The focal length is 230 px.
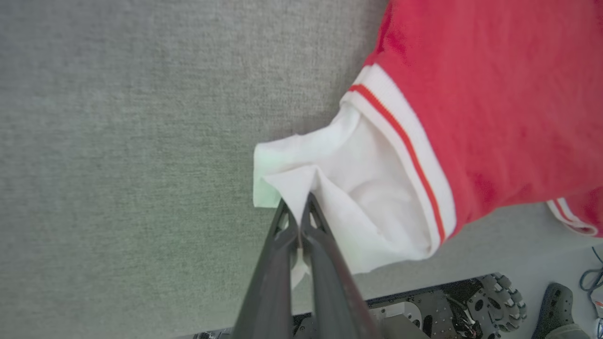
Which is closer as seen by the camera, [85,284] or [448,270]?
[85,284]

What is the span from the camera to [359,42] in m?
0.100

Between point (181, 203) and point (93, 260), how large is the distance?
0.049 m

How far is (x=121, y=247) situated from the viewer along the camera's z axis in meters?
0.102

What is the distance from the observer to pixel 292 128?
0.104 metres

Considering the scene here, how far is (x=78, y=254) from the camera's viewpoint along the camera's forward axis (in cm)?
9.9

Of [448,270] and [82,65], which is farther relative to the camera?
[448,270]

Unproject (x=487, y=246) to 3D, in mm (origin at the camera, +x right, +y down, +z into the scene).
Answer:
(144, 64, 173)

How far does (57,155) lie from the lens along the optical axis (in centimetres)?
8.8

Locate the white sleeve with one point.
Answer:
(358, 188)

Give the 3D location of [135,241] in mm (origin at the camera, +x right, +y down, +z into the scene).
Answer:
(-75, 36, 103)

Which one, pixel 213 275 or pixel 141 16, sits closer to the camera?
pixel 141 16

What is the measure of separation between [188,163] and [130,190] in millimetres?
27

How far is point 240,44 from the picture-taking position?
93 millimetres

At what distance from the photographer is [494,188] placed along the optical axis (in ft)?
0.439

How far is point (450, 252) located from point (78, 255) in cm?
21.9

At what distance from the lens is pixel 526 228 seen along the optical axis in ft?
0.589

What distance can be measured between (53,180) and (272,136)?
92 millimetres
